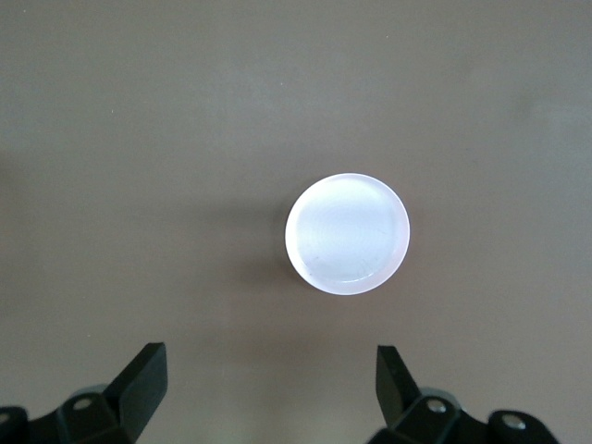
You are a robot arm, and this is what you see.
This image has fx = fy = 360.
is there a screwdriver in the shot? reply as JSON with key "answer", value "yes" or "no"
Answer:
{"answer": "no"}
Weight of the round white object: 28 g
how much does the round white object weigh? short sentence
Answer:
The round white object weighs 28 g.
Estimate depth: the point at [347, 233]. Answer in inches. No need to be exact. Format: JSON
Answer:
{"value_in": 21}
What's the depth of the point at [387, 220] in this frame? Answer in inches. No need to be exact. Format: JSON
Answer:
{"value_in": 21}
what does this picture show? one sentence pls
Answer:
A robot gripper's view of a round white dish-like object sitting on a plain greyish-brown surface, with two black fingers at the bottom edge.
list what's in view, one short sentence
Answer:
A round white dish-like object, a plain greyish-brown surface and two black gripper fingers.
